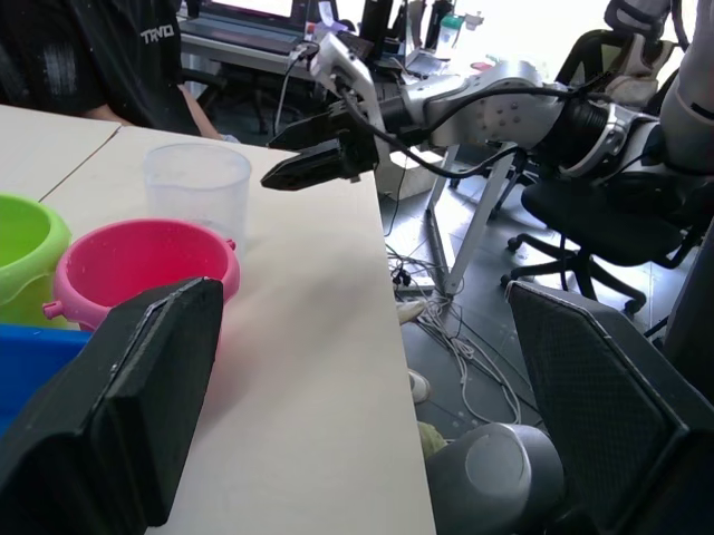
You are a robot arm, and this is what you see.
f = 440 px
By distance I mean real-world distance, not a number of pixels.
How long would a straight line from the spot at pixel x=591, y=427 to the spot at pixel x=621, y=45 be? 176.1 centimeters
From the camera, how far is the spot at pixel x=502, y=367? 120.9 centimeters
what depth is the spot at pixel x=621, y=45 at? 141.6 centimeters
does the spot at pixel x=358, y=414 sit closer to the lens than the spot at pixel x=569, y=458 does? no
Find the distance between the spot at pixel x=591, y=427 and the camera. 6.8 centimeters
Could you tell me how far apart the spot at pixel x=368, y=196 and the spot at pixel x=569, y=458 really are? 49.6 centimeters
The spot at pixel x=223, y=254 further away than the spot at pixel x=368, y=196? no
